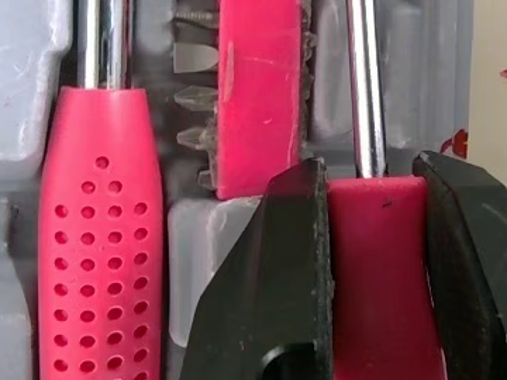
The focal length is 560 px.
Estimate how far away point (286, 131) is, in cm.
10.5
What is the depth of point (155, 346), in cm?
10.3
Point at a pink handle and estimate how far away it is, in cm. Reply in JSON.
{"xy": [100, 196], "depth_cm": 9.6}
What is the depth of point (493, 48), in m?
0.141
